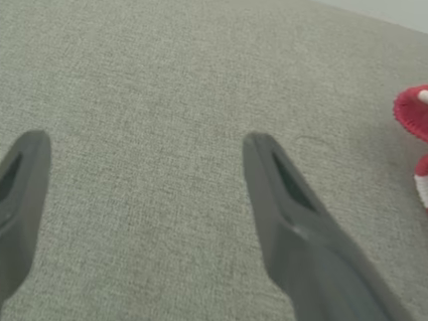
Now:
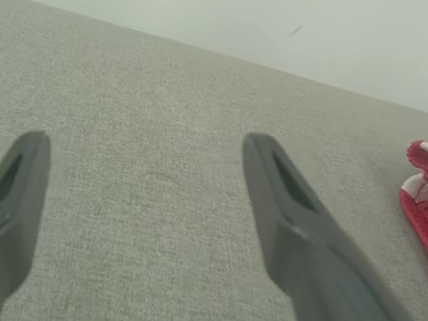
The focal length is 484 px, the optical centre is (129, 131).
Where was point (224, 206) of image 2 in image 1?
[385, 175]
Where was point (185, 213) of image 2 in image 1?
[343, 180]
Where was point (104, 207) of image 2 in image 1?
hidden
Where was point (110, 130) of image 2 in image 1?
[255, 89]
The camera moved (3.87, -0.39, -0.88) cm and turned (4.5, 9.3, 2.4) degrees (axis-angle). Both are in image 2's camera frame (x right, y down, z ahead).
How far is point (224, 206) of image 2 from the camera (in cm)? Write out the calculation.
Match in image 1: (385, 175)
Lens distortion: small
With the camera's turn undone = (385, 175) rotated by (-4.5, -9.3, -2.4) degrees = (296, 201)
Disparity in x = 296 - 224 = 72 px
Pixels from centre = 296 - 129 = 167 px
Depth = (focal length * move right - pixels from centre * move ahead) / disparity = (484 * 3.87 - 167 * (-0.88)) / 72 = (1873.08 - (-146.96)) / 72 = 2020.04 / 72 = 28.1 cm
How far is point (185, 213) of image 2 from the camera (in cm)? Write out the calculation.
Match in image 1: (343, 180)
Lens distortion: small
With the camera's turn undone = (343, 180) rotated by (-4.5, -9.3, -2.4) degrees = (259, 208)
Disparity in x = 259 - 185 = 74 px
Pixels from centre = 259 - 129 = 130 px
Depth = (focal length * move right - pixels from centre * move ahead) / disparity = (484 * 3.87 - 130 * (-0.88)) / 74 = (1873.08 - (-114.4)) / 74 = 1987.48 / 74 = 26.9 cm
